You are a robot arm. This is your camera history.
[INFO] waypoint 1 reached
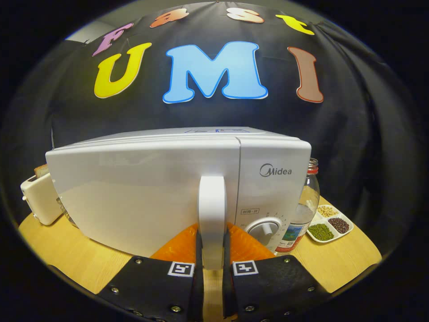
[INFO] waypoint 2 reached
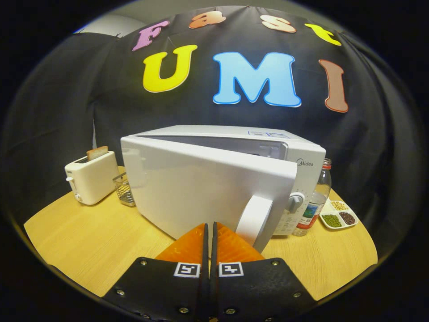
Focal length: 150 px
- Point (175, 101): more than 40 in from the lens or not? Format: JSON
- {"value": false}
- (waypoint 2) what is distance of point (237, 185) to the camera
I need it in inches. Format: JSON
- {"value_in": 5.2}
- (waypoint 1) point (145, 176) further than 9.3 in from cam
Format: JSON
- {"value": false}
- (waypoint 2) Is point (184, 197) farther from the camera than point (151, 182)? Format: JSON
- {"value": false}
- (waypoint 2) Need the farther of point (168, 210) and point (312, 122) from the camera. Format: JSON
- {"value": "point (312, 122)"}
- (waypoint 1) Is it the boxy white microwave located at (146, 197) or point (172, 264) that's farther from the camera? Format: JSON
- {"value": "boxy white microwave located at (146, 197)"}
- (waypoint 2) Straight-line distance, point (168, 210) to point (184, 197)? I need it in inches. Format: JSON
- {"value_in": 2.7}
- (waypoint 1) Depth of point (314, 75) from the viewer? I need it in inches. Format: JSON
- {"value_in": 14.2}
